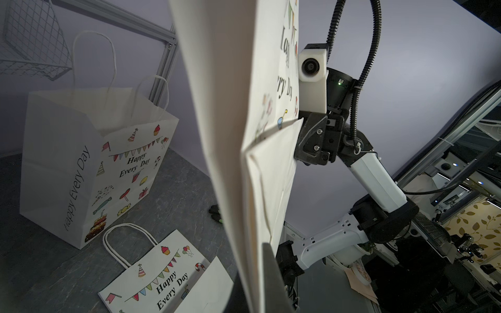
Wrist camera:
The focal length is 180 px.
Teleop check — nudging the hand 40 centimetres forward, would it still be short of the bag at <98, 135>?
no
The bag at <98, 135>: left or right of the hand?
Hmm, left.
